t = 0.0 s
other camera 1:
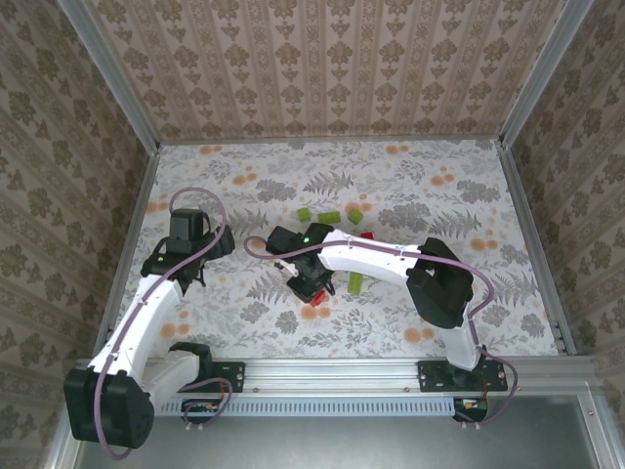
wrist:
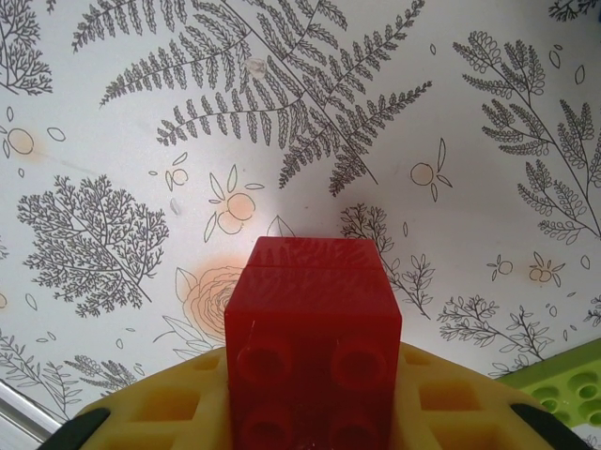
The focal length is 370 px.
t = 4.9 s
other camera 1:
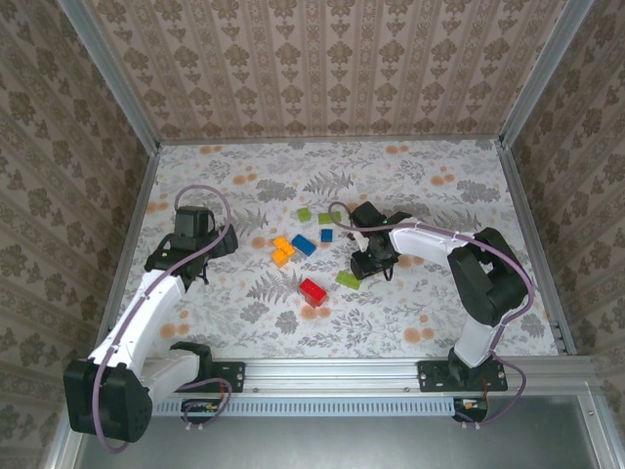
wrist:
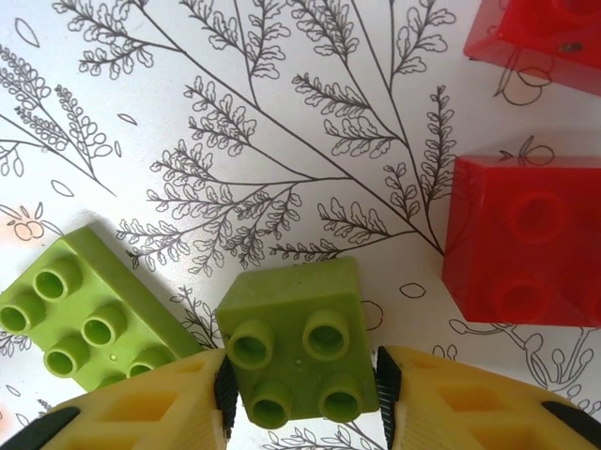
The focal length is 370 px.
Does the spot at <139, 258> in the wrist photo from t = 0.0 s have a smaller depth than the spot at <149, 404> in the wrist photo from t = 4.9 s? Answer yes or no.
No.

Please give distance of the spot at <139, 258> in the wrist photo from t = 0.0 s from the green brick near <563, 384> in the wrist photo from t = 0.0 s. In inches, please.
7.1 in.

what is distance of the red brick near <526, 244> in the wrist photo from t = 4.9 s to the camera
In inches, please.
2.6 in.

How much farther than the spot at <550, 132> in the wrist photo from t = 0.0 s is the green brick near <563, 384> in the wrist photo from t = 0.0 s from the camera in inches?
1.0 in.

